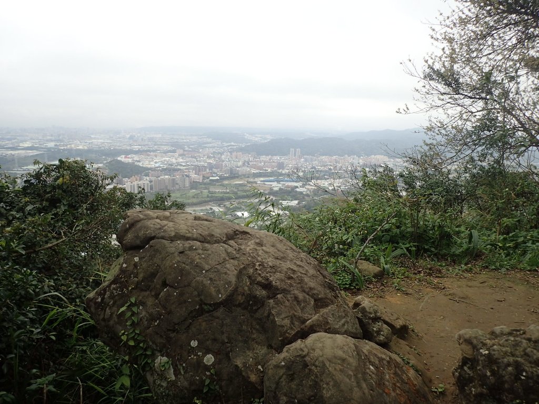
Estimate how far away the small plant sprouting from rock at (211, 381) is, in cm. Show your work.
Edge pixels: (211, 368), (213, 394)
Actual size ≈ 18.4 cm
Size in pixels = √((213 - 211)² + (394 - 368)²) = 26 px
Focal length ≈ 340 px
Distance = focal length × actual size / size in pixels = 340 × 18.4 / 26 = 240.6 cm
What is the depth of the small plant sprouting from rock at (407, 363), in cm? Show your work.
Edge pixels: (398, 353), (420, 375)
Actual size ≈ 26.2 cm
Size in pixels = √((420 - 398)² + (375 - 353)²) = 31 px
Distance = focal length × actual size / size in pixels = 340 × 26.2 / 31 = 287.4 cm
